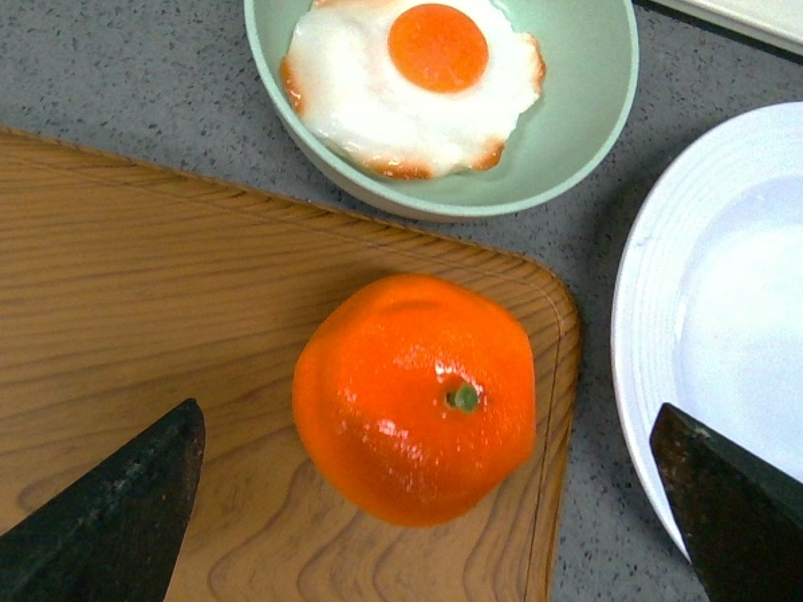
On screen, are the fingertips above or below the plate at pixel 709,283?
In the image, the fingertips are below the plate at pixel 709,283.
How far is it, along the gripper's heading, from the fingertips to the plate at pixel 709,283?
14 cm.
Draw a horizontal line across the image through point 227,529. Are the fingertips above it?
Yes.
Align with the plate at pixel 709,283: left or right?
Looks like right.
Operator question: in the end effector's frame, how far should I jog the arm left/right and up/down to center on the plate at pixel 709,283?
It's 14 cm to the right and 4 cm down in the gripper's frame.
